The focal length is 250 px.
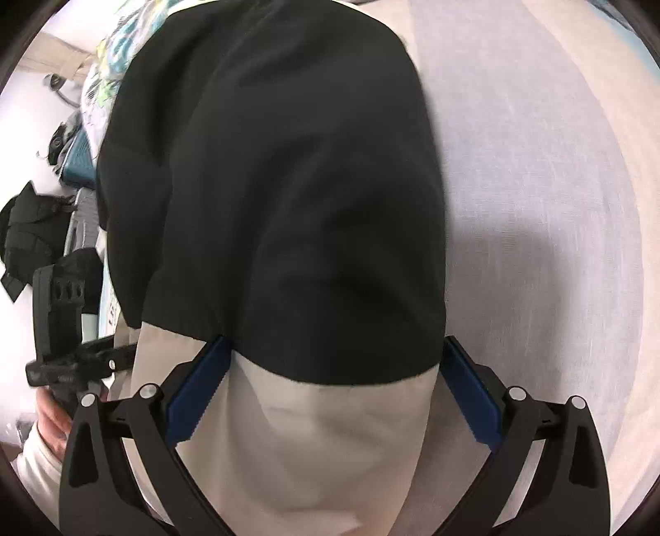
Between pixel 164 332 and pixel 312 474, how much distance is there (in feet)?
0.37

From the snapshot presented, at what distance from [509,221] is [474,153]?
3.7cm

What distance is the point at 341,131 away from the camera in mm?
90

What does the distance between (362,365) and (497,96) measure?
14.6 cm

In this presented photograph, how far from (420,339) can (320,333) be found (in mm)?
36

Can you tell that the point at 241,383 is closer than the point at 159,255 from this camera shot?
Yes

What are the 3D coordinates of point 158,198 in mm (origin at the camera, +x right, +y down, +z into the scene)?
(-116, -47, 133)

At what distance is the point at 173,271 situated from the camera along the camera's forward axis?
12.8 cm

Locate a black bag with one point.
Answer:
[29,231]

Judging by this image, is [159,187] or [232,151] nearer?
[232,151]

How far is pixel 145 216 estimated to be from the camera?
0.13 m

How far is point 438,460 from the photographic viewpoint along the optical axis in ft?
0.27

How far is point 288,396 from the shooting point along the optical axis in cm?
8.8

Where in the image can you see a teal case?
(78, 165)

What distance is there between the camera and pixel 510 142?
8.9cm

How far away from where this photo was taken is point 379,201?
0.284ft

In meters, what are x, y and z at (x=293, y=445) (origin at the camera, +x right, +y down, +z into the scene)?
(-0.017, 0.072, 0.086)

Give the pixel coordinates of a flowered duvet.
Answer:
[107, 74]

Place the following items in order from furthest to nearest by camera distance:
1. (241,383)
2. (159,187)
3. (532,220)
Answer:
(159,187)
(241,383)
(532,220)

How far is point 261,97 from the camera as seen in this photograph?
0.10 m
